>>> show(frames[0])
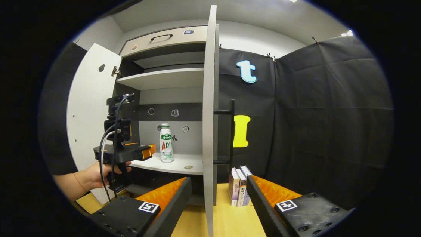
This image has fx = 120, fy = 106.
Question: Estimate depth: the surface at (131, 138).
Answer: The range from the camera to the surface at (131, 138) is 60.9 cm.

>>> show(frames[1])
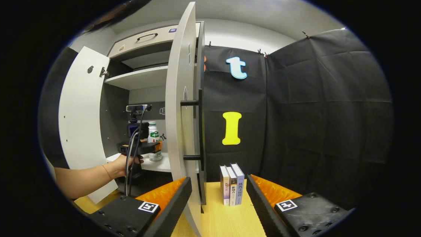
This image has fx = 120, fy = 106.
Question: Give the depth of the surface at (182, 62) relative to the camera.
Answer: Relative to the camera, the surface at (182, 62) sits at a depth of 18.3 cm.

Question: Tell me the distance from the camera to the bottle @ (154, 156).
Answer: The bottle @ (154, 156) sits 49.4 cm from the camera.

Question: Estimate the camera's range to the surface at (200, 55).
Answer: The surface at (200, 55) sits 38.5 cm from the camera.

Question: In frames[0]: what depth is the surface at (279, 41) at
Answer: Measured from the camera, the surface at (279, 41) is 112.7 cm away.

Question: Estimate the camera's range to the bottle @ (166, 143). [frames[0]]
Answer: From the look of it, the bottle @ (166, 143) is 51.4 cm from the camera.

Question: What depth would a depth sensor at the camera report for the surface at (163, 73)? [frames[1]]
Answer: Relative to the camera, the surface at (163, 73) sits at a depth of 46.9 cm.

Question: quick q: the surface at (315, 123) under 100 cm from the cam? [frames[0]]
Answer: yes

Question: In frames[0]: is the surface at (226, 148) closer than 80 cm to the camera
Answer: no

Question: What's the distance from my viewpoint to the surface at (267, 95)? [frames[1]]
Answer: The distance between the camera and the surface at (267, 95) comes out to 105.7 cm.

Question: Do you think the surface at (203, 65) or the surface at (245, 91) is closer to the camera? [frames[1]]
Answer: Weighing the surface at (203, 65) against the surface at (245, 91) for camera distance, the nearer is the surface at (203, 65).

